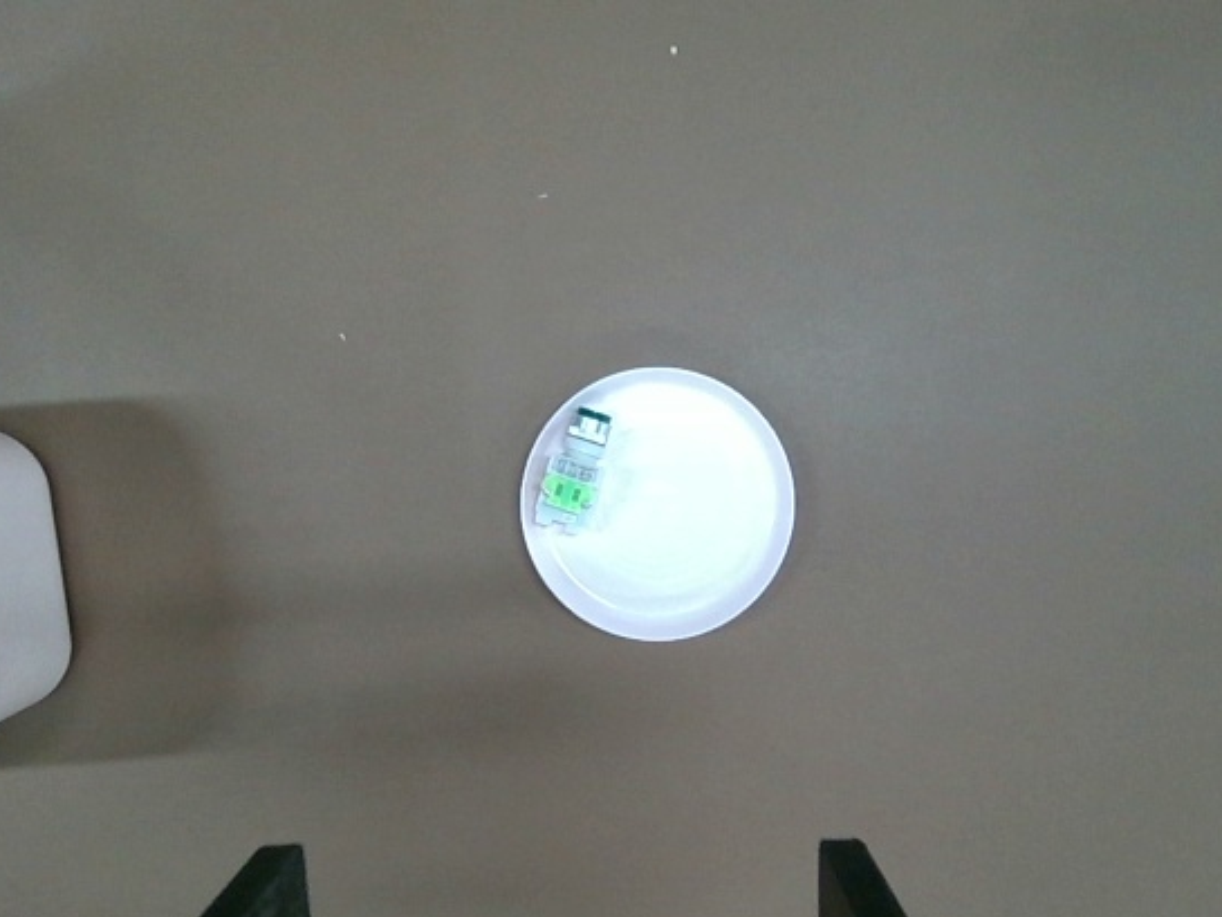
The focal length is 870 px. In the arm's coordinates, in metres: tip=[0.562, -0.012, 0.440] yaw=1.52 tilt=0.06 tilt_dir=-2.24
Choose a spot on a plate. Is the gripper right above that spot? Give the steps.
Plate: at (684, 536)
Where the gripper would land: (631, 575)
Gap right in the image ≈ 0.037 m
Gap up in the image ≈ 0.027 m
Image right, in the arm's axes = (cos(yaw), sin(yaw)) = (cos(1.52), sin(1.52)) = (0.051, 0.999)
Image up, in the arm's axes = (-sin(yaw), cos(yaw)) = (-0.999, 0.051)
Move = gap right · image right + gap up · image up = 0.037 · (0.051, 0.999) + 0.027 · (-0.999, 0.051) = (-0.025, 0.038) m
Target = tip + move = (0.562, -0.012) + (-0.025, 0.038) = (0.537, 0.026) m
Distance to move = √((-0.025)² + 0.038²) = 0.045 m
Lined up (within 0.02 m)? 0.045 ≥ 0.02, so no
